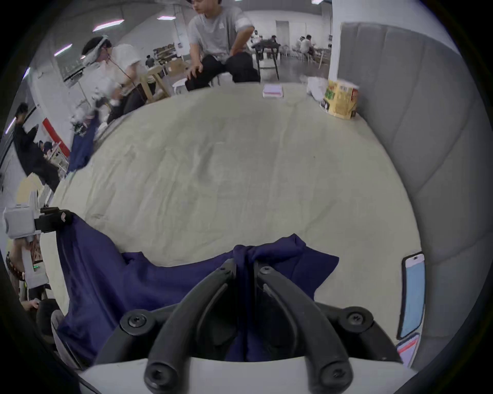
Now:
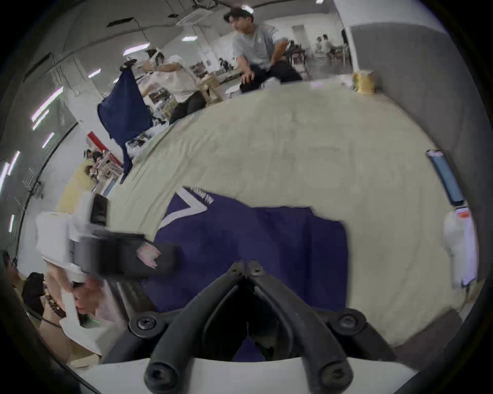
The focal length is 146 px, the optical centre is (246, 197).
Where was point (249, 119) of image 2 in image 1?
[153, 152]
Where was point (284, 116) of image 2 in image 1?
[193, 156]
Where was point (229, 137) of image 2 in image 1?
[123, 187]
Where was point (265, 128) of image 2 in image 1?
[159, 183]
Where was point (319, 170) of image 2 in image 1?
hidden
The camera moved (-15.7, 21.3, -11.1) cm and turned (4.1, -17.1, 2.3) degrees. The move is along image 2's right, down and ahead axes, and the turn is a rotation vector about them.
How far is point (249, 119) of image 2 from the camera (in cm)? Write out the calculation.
Match in image 1: (153, 152)
Lens distortion: too large to triangulate
Depth ≈ 51.5 cm
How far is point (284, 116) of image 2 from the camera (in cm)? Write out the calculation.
Match in image 1: (193, 156)
Lens distortion: too large to triangulate
Depth ≈ 43.9 cm
